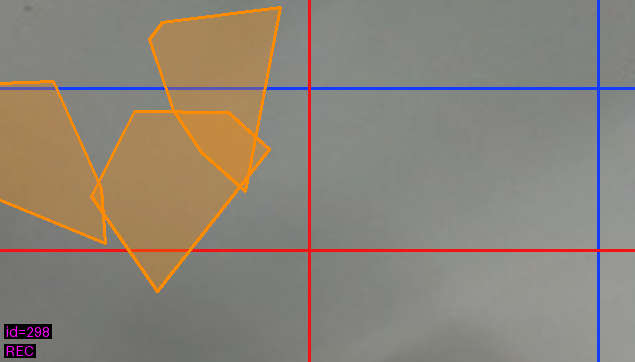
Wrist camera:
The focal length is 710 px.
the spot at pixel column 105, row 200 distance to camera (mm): 223
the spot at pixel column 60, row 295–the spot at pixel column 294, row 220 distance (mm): 91
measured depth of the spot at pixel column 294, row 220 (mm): 223
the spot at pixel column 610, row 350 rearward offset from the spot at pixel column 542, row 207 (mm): 37
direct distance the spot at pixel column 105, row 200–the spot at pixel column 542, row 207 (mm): 134
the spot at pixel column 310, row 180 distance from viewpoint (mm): 214
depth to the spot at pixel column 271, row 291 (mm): 243
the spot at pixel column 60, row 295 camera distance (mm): 249
